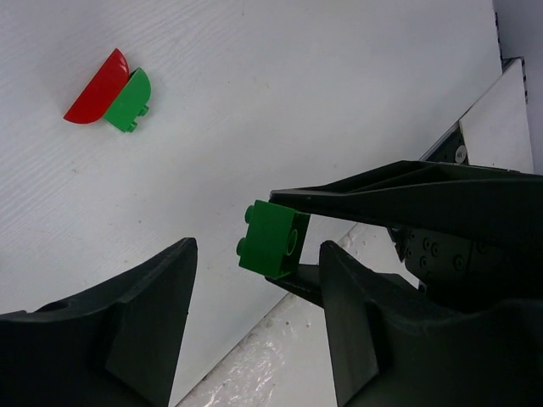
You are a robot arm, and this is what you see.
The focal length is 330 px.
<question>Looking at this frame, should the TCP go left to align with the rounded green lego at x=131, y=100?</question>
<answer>Yes.</answer>
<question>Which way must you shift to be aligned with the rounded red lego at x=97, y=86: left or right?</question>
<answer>Left.</answer>
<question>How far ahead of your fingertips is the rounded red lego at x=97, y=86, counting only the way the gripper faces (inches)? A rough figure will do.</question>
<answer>Approx. 5 in.</answer>
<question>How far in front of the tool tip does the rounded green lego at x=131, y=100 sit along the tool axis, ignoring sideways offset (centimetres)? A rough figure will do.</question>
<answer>Approx. 14 cm.</answer>
